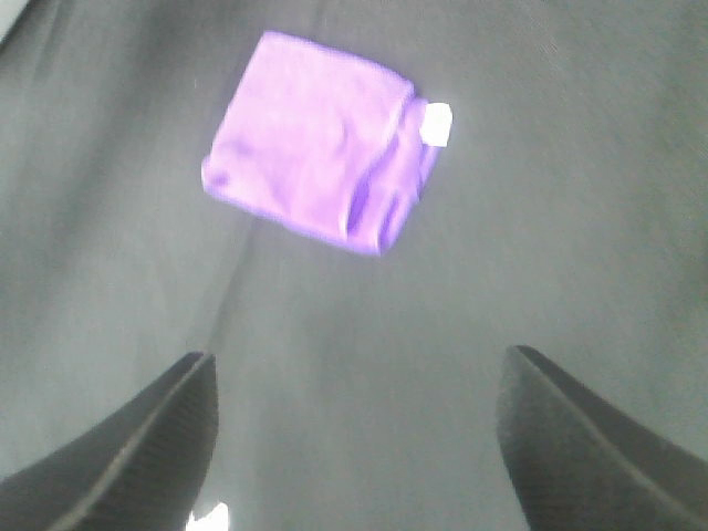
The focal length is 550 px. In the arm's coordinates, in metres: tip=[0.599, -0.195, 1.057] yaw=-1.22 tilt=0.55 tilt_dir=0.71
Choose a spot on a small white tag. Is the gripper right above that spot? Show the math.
Small white tag: pixel (436, 126)
Going straight down, the gripper lands at: (430, 347)
Offset right in the picture ≈ 0.009 m
Offset up in the picture ≈ 0.169 m
Picture right, in the arm's axes = (cos(yaw), sin(yaw)) = (cos(-1.22), sin(-1.22)) = (0.344, -0.939)
Picture up, in the arm's axes = (-sin(yaw), cos(yaw)) = (0.939, 0.344)
Move = offset right × picture right + offset up × picture up = 0.009 × (0.344, -0.939) + 0.169 × (0.939, 0.344) = (0.162, 0.050) m
New position = tip + move = (0.599, -0.195) + (0.162, 0.050) = (0.761, -0.145) m
Length of the move = √(0.162² + 0.050²) = 0.170 m
Lined up (within 0.02 m)? 0.170 ≥ 0.02, so no
